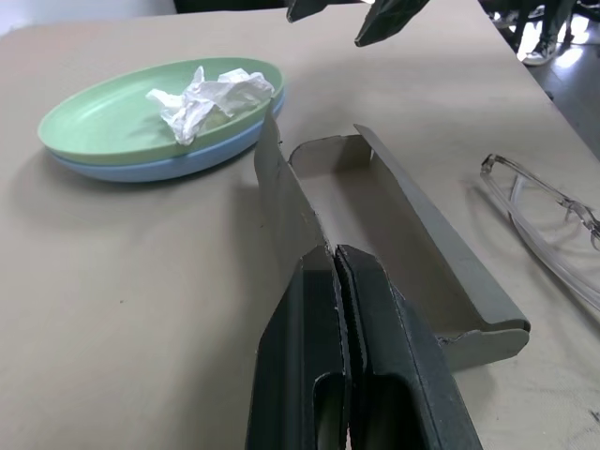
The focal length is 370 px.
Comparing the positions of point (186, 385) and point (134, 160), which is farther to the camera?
point (134, 160)

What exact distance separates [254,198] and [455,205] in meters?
0.12

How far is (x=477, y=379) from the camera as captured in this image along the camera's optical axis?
0.451 ft

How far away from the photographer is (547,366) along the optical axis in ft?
0.46

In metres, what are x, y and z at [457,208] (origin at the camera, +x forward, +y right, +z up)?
(0.211, 0.092, 0.011)

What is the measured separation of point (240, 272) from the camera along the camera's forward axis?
0.19 m

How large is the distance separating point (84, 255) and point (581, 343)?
24.8cm

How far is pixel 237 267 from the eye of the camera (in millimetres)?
192

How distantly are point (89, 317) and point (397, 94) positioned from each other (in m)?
0.29

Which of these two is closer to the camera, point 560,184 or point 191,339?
point 191,339

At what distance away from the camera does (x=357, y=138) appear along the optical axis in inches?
9.10

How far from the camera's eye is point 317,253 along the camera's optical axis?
0.08 m

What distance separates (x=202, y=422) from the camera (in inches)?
5.36

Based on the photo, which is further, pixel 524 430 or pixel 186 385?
pixel 186 385

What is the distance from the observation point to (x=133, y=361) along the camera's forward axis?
157 mm

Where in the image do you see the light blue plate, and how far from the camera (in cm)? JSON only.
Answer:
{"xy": [178, 165], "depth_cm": 23.4}

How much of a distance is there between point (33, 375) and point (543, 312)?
8.74 inches

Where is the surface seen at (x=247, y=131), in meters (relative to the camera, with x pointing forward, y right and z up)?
(0.250, -0.034, 0.065)
